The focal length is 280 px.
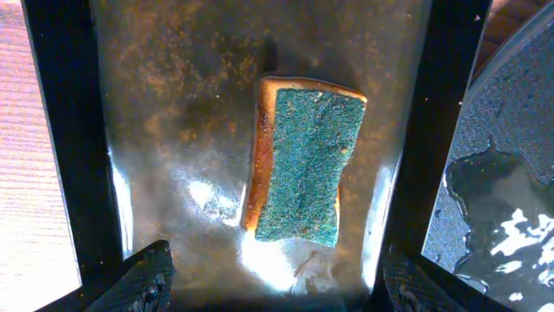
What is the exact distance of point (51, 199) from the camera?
16.8 cm

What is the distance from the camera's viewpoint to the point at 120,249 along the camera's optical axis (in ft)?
0.588

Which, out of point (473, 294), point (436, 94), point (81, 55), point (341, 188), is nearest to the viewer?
point (473, 294)

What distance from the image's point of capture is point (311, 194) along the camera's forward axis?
15.4cm

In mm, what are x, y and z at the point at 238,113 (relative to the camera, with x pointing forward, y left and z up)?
(161, 23, 24)

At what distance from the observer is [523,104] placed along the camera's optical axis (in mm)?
181

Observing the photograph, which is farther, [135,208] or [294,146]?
[135,208]

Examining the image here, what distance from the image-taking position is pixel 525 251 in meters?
0.224

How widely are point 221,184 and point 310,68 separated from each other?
87 mm

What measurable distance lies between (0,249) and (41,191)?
50 millimetres

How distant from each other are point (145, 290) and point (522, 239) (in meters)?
0.271

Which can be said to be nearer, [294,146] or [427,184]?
[294,146]

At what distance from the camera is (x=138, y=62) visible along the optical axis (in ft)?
0.481

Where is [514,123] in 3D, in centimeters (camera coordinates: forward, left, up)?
(18.5, -15.6, 2.2)

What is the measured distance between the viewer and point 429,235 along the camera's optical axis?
0.207 metres

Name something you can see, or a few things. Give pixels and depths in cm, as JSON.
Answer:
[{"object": "sponge", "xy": [302, 160], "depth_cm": 14.7}, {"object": "round tray", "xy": [511, 173], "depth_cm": 19.8}]

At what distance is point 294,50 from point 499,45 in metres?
0.126

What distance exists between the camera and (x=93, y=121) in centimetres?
14.7
